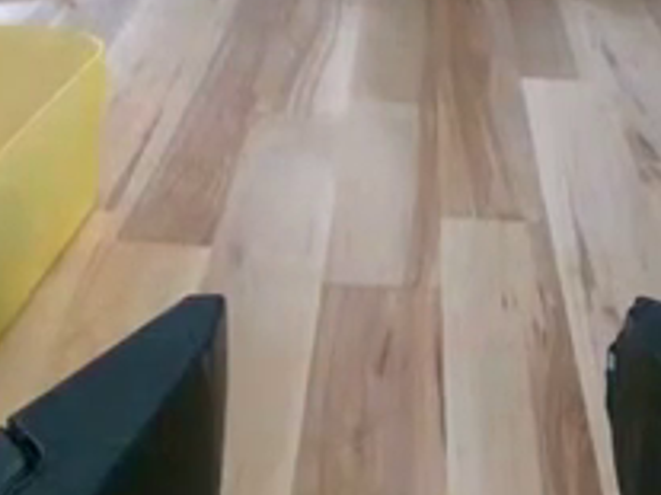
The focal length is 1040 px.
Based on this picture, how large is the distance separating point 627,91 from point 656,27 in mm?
106

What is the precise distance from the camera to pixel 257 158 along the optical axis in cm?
46.2

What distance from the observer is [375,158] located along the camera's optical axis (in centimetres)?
46.3

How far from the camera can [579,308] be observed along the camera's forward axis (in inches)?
14.53

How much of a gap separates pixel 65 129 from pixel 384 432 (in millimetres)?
166

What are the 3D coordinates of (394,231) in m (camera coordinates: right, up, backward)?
(0.026, 0.007, -0.412)

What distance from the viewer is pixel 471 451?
31.0 cm

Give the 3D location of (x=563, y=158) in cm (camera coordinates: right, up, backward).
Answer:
(10.5, 4.1, -46.3)

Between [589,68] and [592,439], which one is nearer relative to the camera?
[592,439]

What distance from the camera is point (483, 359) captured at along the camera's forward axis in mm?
345

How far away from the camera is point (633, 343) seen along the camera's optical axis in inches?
3.86

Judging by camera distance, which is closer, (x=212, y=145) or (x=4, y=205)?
(x=4, y=205)

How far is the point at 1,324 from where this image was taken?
0.357m

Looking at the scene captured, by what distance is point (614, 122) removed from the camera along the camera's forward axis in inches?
19.57

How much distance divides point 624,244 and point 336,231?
0.112m

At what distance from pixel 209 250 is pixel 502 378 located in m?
0.124

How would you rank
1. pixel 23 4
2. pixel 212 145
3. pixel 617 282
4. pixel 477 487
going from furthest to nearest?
pixel 23 4, pixel 212 145, pixel 617 282, pixel 477 487

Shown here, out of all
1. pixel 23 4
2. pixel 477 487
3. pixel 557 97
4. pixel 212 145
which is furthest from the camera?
pixel 23 4

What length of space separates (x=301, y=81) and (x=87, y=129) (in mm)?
162

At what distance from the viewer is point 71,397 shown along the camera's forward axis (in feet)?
0.267

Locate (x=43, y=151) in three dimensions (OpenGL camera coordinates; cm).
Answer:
(-10.3, 3.5, -37.1)

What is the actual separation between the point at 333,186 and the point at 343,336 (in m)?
0.105

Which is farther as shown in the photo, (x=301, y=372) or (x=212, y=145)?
(x=212, y=145)
